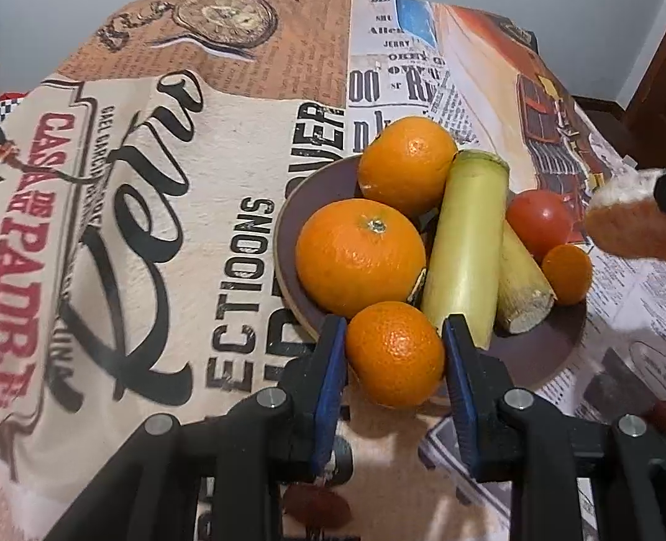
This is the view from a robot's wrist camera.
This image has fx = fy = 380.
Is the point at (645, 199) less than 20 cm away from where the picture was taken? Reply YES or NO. YES
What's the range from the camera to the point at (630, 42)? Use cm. 127.2 cm
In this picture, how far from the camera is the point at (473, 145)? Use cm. 30.2 cm
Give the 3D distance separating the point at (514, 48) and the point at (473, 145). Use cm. 24.8 cm
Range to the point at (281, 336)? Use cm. 19.5 cm
